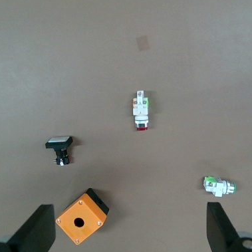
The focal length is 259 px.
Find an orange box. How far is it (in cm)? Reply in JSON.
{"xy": [82, 218], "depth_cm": 52.7}
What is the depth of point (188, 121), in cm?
55.5
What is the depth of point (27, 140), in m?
0.583
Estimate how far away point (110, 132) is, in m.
0.569
